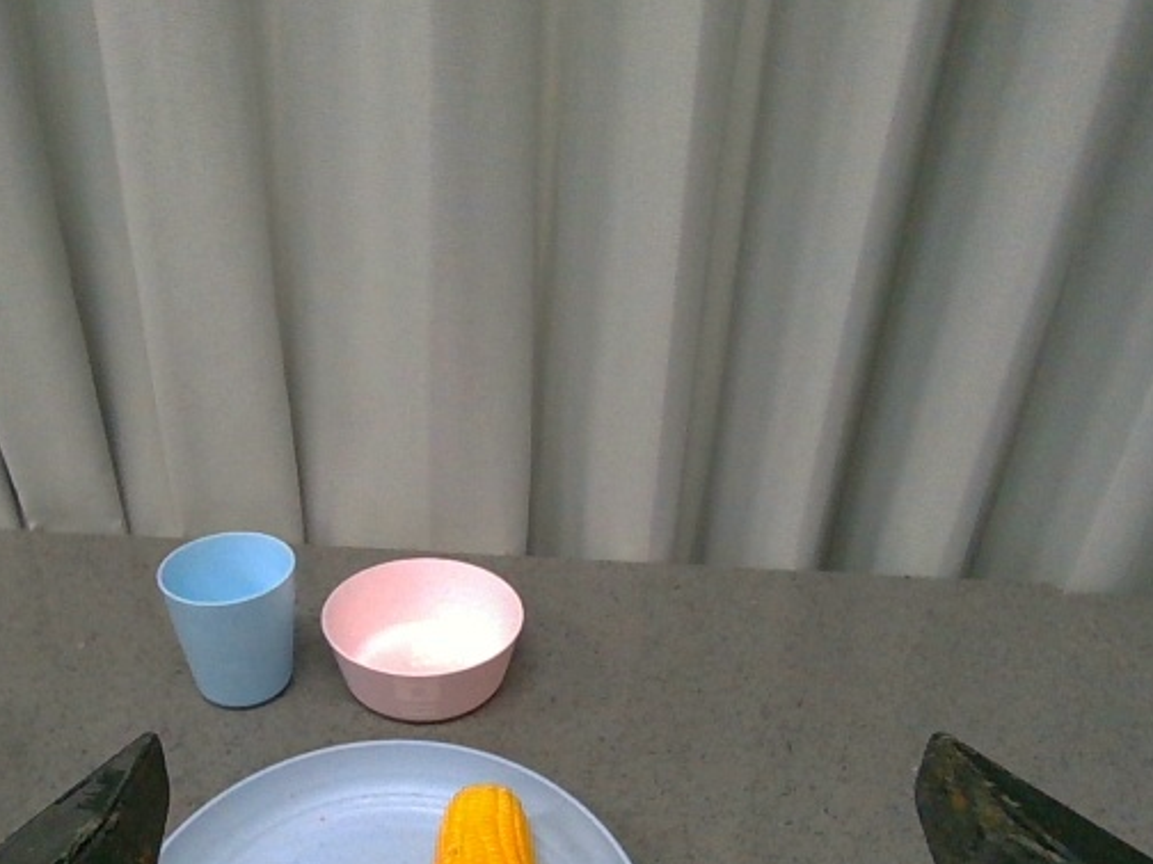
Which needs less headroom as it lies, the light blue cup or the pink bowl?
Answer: The pink bowl
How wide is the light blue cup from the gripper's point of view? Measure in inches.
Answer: Approx. 2.6 in
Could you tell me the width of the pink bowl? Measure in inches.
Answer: Approx. 4.5 in
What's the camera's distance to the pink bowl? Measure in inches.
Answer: Approx. 23.1 in
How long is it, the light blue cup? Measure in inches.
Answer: Approx. 4.0 in
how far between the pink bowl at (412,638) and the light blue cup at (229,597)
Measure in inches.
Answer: Approx. 4.7 in
